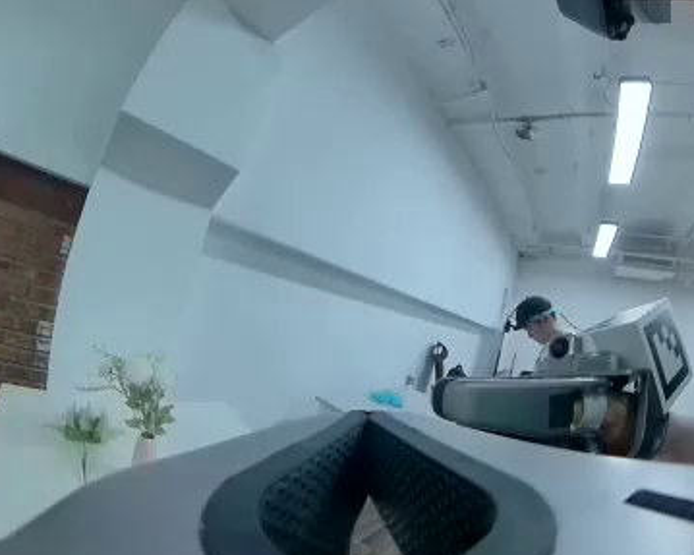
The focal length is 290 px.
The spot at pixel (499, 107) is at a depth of 194 centimetres.
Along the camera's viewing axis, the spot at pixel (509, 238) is 361 centimetres out.
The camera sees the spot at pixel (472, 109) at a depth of 193 centimetres.
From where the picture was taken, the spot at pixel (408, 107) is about 173 centimetres away.
